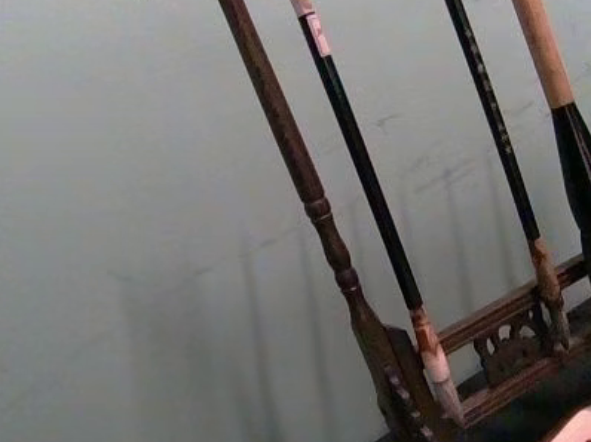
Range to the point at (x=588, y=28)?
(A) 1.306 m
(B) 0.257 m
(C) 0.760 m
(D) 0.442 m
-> (D) 0.442 m
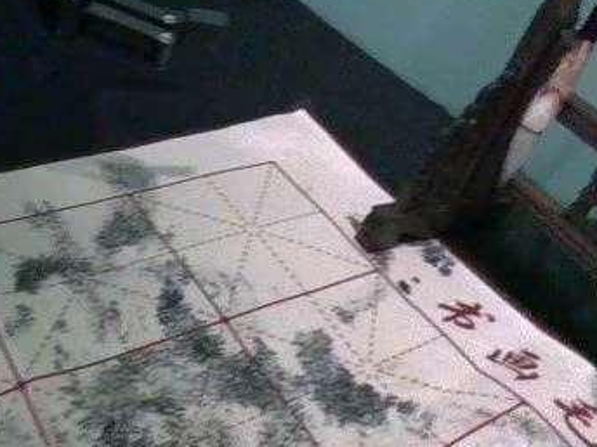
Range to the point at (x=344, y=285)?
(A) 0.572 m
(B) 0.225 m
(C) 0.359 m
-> (C) 0.359 m
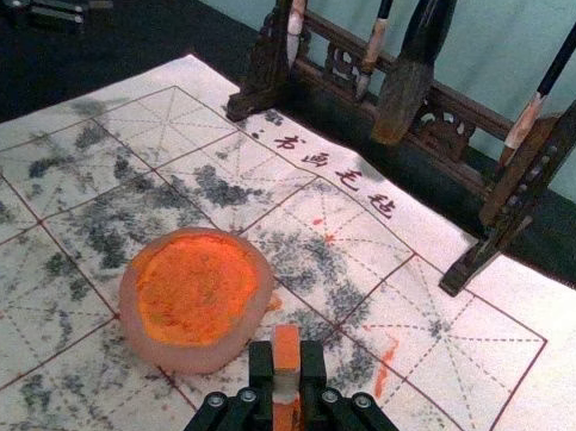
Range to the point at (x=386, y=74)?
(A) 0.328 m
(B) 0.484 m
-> (A) 0.328 m
